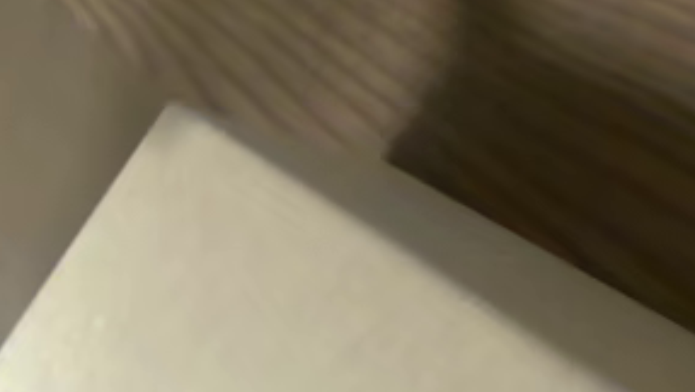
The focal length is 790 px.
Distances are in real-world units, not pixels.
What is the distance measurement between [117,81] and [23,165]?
0.413 ft

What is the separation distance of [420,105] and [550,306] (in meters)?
0.14

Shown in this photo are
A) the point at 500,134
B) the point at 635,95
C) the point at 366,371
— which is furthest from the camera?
the point at 500,134

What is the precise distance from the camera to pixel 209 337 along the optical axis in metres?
0.20

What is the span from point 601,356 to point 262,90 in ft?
0.78

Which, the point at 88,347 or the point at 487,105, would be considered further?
the point at 487,105

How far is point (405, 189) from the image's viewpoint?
0.27 meters

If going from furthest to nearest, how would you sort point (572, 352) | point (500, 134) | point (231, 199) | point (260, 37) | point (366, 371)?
point (260, 37), point (500, 134), point (231, 199), point (366, 371), point (572, 352)

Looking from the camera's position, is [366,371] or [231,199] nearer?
[366,371]

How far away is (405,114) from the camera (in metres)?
0.30

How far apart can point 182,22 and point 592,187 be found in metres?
0.25

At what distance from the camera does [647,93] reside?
0.24 meters

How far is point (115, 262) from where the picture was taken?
0.750 ft

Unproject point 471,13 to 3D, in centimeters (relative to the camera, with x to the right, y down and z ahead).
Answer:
(4.4, -6.5, 28.7)

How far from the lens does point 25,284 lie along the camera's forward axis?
1.659 feet

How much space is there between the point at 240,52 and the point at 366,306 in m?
0.23

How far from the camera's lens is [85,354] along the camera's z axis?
21.9 cm

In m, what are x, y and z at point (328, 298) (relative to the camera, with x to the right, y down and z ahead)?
(-0.005, 0.024, 0.179)

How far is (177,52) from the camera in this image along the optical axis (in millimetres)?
410

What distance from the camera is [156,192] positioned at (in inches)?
8.95

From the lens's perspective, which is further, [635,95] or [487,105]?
[487,105]

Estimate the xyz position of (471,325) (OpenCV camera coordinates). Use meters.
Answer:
(0.024, 0.025, 0.155)

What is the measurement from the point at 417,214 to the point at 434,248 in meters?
0.04
